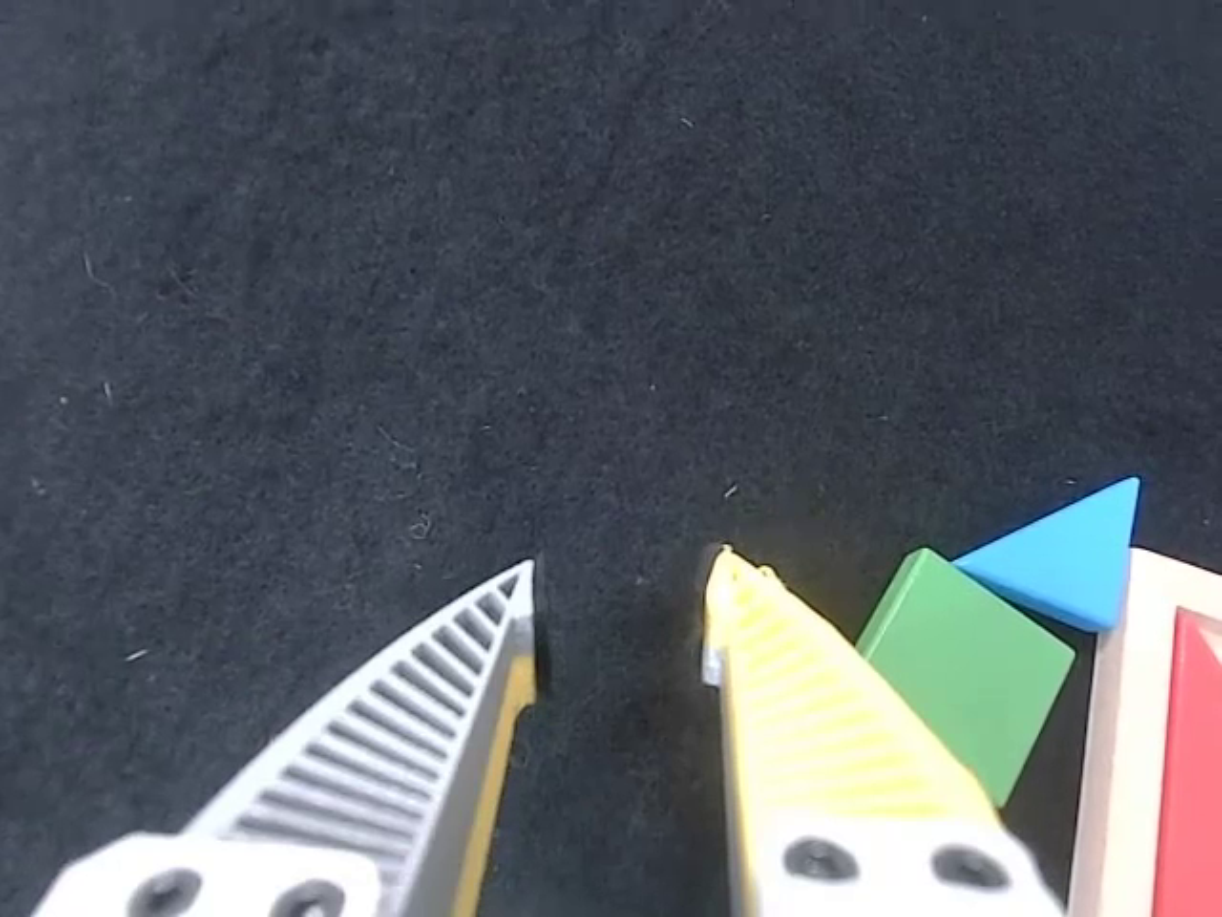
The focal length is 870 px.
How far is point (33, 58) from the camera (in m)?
0.19
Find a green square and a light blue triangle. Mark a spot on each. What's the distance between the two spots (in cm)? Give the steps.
Green square: pixel (965, 660), depth ≈ 16.2 cm
Light blue triangle: pixel (1062, 556), depth ≈ 17.6 cm
Difference across the image ≈ 3.1 cm
Depth difference = 17.6 - 16.2 = 1.4 cm
Distance = √(difference across the image² + depth difference²) = √(3.1² + 1.4²) = 3.4 cm
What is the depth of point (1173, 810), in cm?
16.0
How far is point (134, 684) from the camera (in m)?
0.15
